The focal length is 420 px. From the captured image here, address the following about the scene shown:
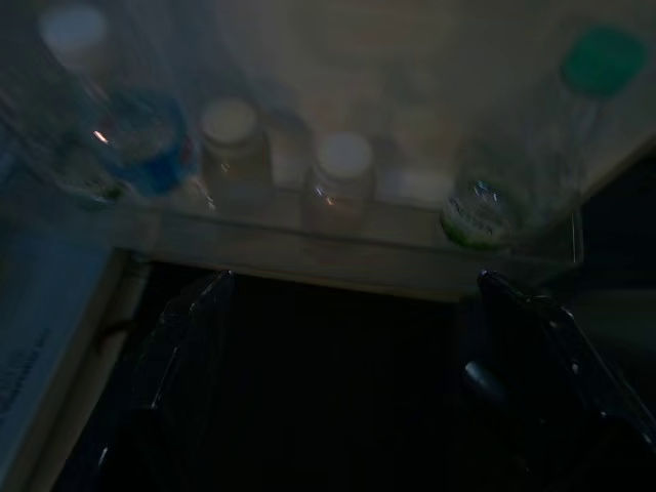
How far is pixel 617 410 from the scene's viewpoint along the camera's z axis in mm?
65

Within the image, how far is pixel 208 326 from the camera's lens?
0.091m

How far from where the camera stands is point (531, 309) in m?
0.087

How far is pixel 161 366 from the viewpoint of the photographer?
0.071 m

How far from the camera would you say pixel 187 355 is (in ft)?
0.252

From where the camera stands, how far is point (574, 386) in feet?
0.230

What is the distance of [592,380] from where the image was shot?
0.228 ft
